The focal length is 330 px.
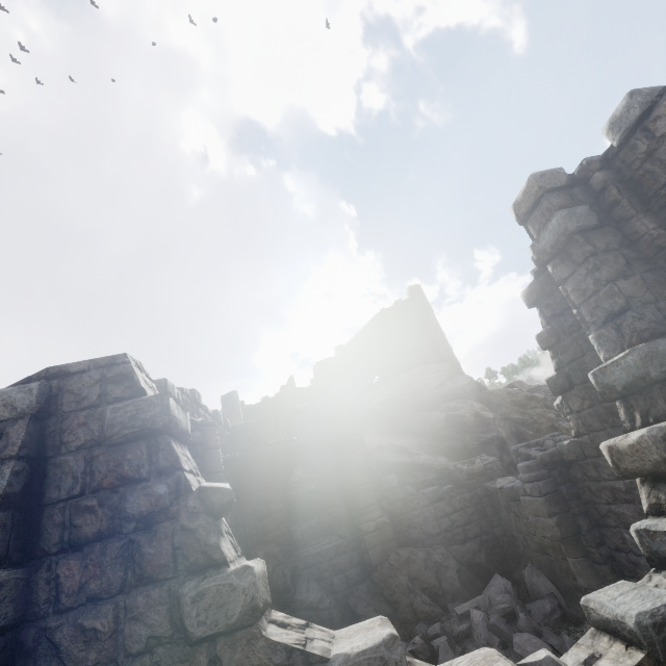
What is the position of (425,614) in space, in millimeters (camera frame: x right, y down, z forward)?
(2634, 8050, 9523)

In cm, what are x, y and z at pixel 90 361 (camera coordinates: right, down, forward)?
(-302, 36, 414)

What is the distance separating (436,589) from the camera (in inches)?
397

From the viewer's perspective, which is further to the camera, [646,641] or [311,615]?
[311,615]

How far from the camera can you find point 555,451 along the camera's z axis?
27.2 ft

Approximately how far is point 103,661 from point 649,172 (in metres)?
8.83

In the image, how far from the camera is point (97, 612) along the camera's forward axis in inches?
119

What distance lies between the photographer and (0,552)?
2977 mm

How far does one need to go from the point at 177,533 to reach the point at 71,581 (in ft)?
3.19

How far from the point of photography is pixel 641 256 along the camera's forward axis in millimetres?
5086

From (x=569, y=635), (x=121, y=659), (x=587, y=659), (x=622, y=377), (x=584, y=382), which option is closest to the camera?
(x=121, y=659)

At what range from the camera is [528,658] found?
132 inches

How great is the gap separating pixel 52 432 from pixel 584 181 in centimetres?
859

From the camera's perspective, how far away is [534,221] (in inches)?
237

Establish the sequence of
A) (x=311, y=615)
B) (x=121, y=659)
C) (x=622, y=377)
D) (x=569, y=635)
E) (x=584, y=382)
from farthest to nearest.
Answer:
(x=311, y=615), (x=569, y=635), (x=584, y=382), (x=622, y=377), (x=121, y=659)

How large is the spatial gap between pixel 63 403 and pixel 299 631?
11.7ft

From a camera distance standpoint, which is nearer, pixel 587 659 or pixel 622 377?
pixel 587 659

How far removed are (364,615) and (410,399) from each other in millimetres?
11525

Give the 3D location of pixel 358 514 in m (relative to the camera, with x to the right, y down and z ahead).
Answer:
(0.92, 6.57, 12.04)

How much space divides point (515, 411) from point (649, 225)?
17.4 metres

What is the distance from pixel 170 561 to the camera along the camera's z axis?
3213 millimetres

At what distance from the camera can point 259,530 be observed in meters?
11.9

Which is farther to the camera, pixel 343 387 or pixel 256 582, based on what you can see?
pixel 343 387
